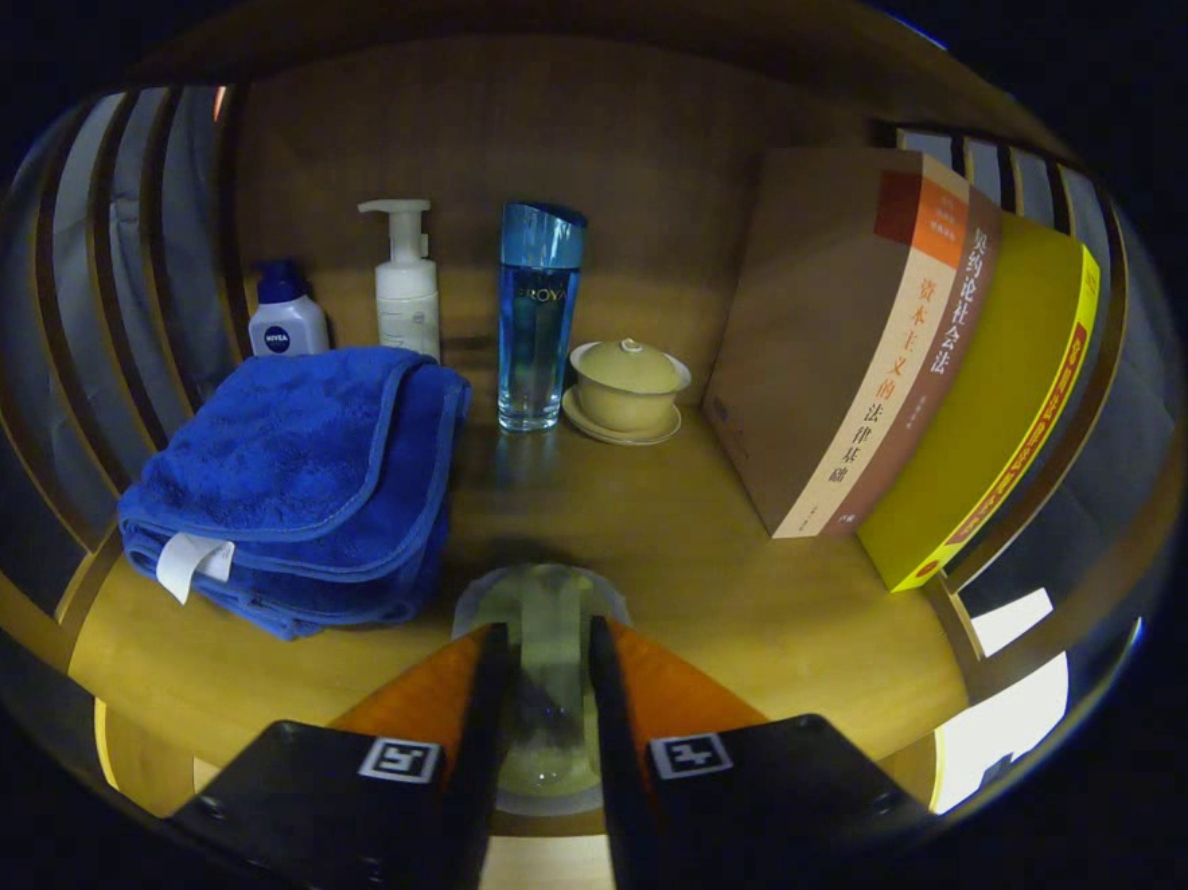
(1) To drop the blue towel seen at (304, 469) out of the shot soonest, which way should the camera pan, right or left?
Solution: right
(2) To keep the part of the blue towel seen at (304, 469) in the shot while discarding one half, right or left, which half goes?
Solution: right
